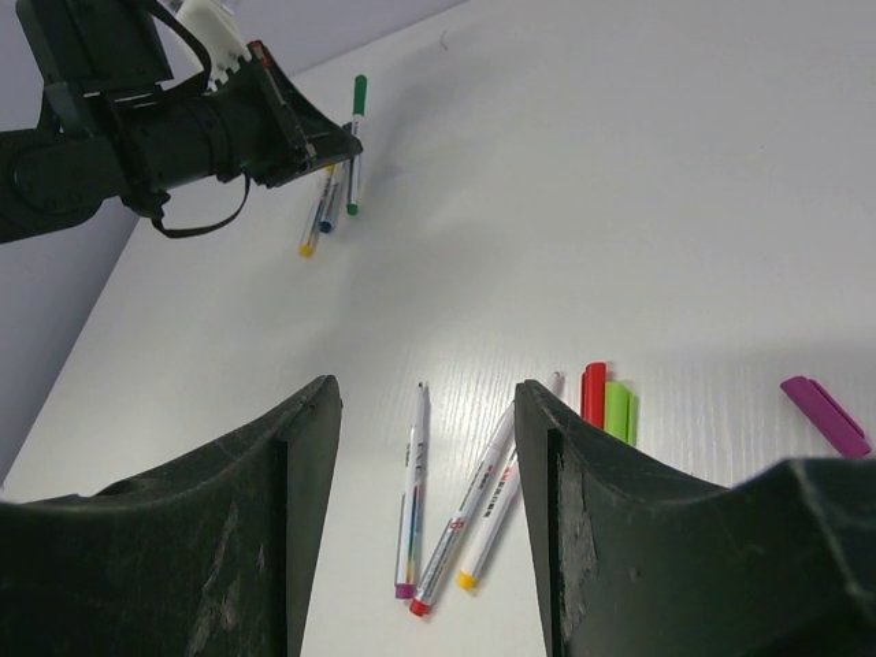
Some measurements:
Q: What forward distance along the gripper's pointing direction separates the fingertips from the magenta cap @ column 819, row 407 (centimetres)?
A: 4.2
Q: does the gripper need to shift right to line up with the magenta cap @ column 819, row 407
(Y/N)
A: Y
